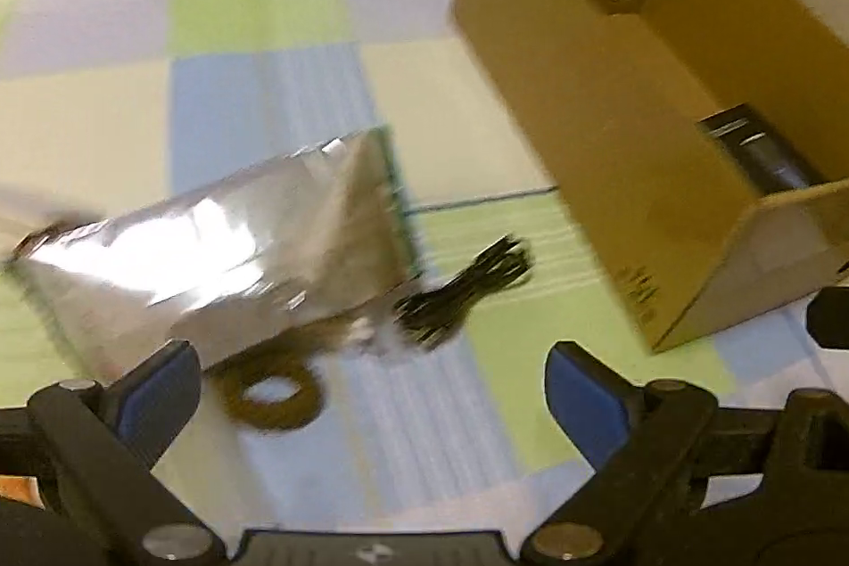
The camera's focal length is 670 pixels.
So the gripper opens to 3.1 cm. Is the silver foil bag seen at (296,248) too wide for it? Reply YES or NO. YES
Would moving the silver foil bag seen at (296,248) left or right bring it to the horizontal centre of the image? right
